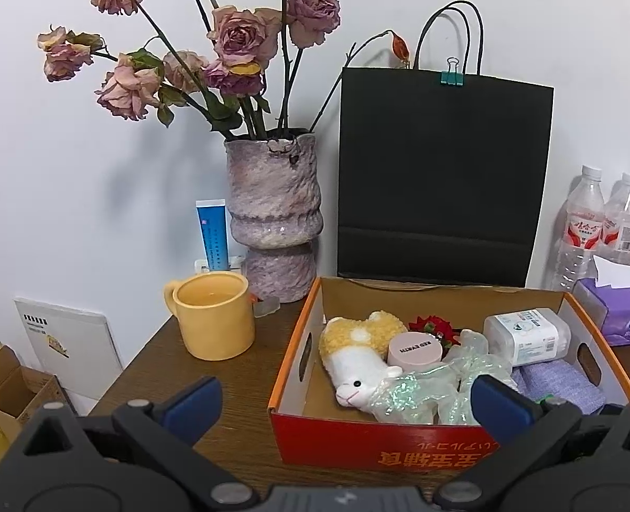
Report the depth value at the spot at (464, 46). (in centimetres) Approximately 47.0 cm
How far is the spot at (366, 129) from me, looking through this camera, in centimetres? Approximately 44.1 cm
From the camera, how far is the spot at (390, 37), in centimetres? Approximately 48.7 cm
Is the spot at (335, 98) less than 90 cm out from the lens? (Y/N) Y
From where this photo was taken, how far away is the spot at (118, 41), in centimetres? Approximately 56.9 cm
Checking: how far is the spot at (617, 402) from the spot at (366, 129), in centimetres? Approximately 40.2 cm
